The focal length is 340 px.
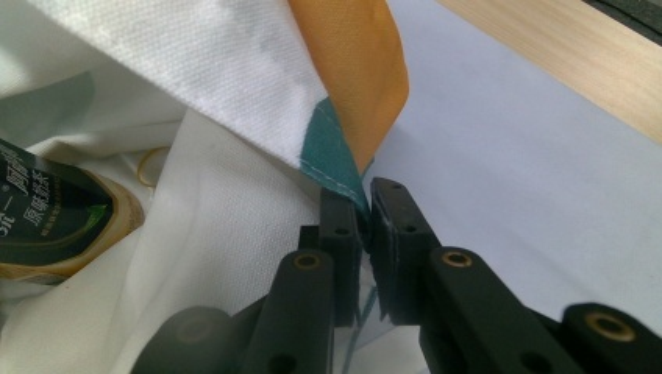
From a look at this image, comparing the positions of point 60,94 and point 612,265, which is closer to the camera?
point 60,94

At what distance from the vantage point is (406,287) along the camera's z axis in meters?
0.079

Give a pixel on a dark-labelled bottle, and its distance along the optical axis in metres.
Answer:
(55, 223), 0.137 metres

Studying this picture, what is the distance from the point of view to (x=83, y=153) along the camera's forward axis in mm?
179

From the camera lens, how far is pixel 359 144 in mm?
138

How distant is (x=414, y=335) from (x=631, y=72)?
252 mm

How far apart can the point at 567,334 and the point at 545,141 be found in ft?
0.630

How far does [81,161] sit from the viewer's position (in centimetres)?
18.6

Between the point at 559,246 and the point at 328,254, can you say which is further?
the point at 559,246

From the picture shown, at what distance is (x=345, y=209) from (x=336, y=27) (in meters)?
0.069

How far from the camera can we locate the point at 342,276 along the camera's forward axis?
0.078 meters

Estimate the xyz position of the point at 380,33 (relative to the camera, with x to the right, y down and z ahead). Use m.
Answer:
(0.021, -0.066, 0.143)

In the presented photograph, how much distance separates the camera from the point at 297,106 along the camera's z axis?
3.54 inches

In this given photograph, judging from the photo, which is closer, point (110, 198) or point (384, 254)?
point (384, 254)

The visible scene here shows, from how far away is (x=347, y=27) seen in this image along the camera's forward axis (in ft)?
0.416

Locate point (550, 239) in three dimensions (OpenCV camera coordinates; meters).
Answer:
(0.128, 0.030, 0.195)

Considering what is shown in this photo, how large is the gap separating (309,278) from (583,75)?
0.923 feet

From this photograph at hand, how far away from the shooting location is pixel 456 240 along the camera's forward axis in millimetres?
195
